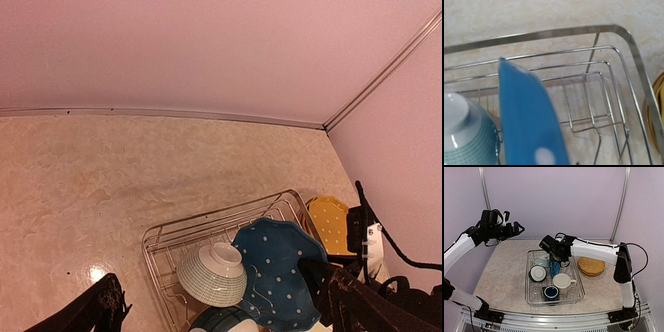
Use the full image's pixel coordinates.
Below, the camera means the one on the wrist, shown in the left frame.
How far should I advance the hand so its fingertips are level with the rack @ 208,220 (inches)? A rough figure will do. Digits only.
12
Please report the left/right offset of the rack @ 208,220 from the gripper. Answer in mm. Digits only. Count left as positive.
+26
